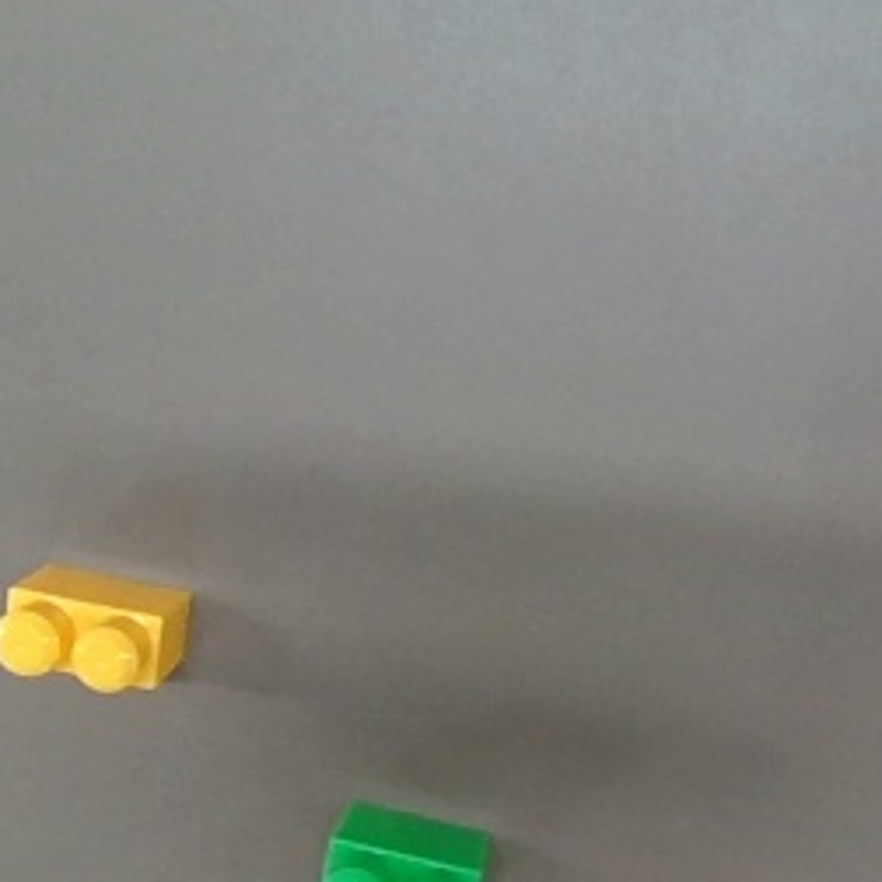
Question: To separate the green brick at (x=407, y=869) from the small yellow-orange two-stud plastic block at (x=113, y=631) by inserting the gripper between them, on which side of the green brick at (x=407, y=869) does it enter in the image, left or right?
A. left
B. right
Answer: A

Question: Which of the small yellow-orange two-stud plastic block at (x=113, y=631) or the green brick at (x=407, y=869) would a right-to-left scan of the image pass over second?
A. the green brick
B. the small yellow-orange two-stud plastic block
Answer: B

